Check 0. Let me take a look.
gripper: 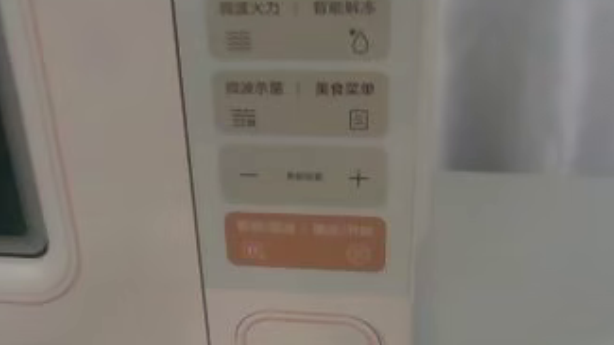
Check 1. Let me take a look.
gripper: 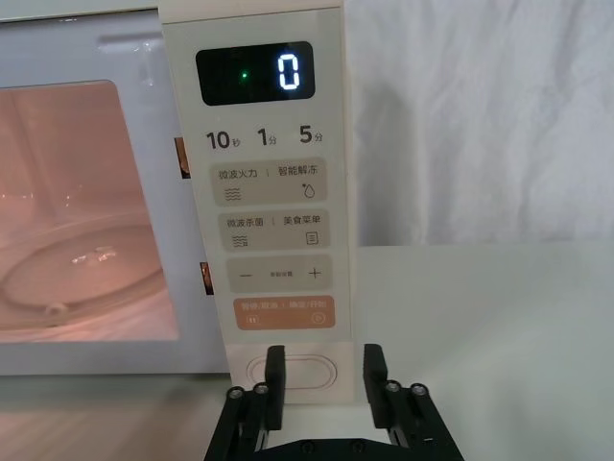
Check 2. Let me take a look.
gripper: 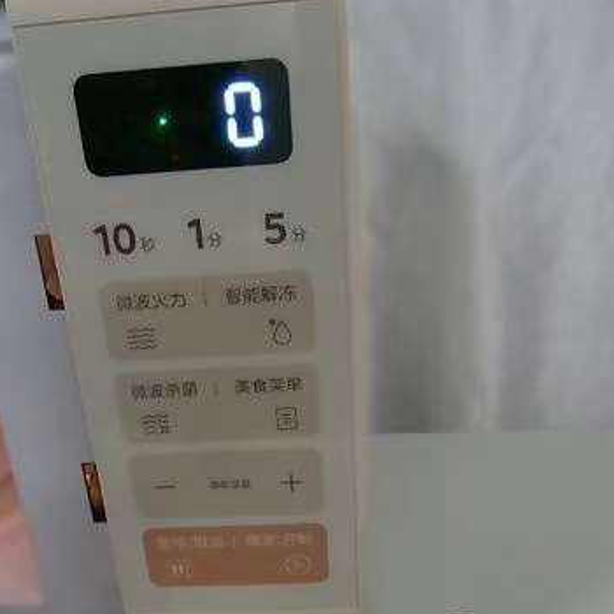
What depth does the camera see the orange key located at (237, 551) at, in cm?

Approximately 22.1 cm

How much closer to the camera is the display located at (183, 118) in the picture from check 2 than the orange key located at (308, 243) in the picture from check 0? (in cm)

10.4 cm

